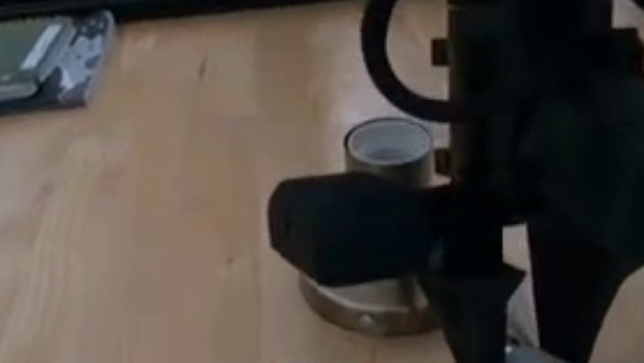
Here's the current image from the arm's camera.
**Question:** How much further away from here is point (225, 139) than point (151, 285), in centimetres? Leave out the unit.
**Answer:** 11.3

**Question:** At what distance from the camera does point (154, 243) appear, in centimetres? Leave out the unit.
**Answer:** 41.8

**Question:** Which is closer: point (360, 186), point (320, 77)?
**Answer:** point (360, 186)

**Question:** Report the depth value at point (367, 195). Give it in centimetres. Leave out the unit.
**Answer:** 23.8

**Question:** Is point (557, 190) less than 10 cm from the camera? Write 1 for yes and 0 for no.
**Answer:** 0

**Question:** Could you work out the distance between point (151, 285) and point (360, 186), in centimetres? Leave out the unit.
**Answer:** 18.5

